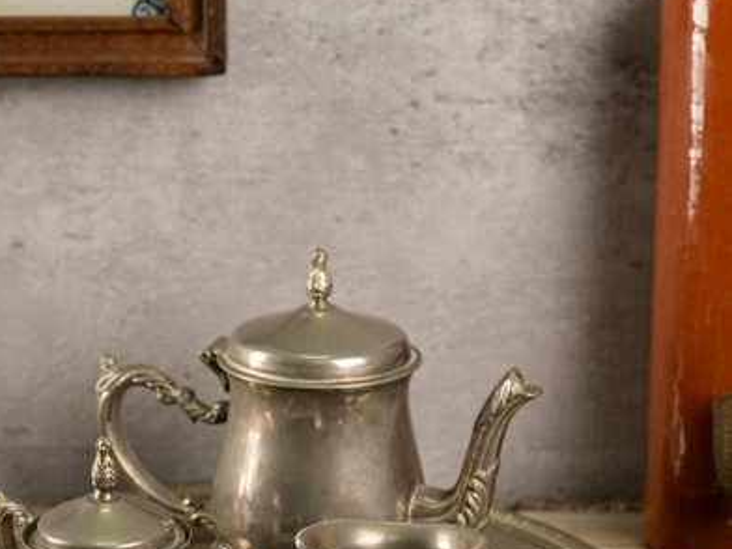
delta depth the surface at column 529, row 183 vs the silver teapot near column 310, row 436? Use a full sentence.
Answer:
Behind the silver teapot near column 310, row 436, at a greater camera distance, sits the surface at column 529, row 183, by 0.2 m.
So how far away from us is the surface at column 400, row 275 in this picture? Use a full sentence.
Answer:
In this image, the depth of the surface at column 400, row 275 is roughly 1.4 m.
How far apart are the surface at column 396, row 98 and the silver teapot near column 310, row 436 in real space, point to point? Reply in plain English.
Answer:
Straight-line distance, the surface at column 396, row 98 to the silver teapot near column 310, row 436: 0.3 m.
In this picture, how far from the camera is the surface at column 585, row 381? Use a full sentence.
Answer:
The surface at column 585, row 381 is at a depth of 1.4 m.
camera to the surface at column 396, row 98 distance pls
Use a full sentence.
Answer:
The photo places the surface at column 396, row 98 at a depth of 1.4 m.
